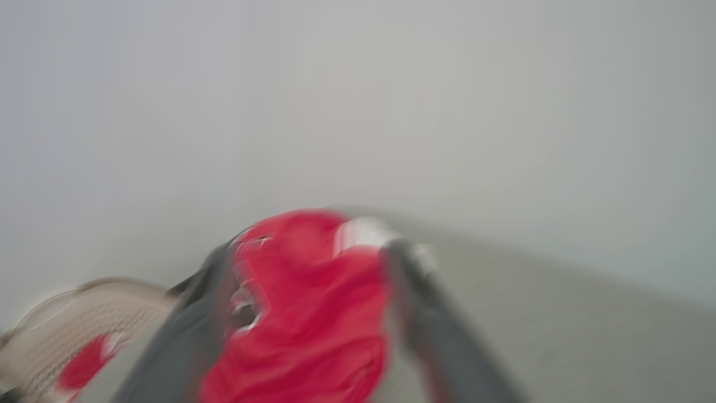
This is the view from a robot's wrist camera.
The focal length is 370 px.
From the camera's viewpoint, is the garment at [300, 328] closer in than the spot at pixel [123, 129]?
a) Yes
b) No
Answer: a) Yes
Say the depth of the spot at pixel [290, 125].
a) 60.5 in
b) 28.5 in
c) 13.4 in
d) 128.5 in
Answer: b) 28.5 in
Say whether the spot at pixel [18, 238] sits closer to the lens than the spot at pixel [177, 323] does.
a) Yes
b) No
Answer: b) No
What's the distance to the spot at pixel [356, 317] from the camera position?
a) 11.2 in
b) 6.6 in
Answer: a) 11.2 in
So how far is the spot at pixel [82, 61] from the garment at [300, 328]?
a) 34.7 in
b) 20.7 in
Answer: b) 20.7 in
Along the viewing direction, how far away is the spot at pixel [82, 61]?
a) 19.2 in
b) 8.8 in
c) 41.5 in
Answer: a) 19.2 in
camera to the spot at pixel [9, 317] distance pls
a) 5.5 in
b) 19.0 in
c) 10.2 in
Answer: b) 19.0 in
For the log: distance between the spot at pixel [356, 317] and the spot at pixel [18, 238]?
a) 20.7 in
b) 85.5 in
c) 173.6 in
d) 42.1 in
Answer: a) 20.7 in
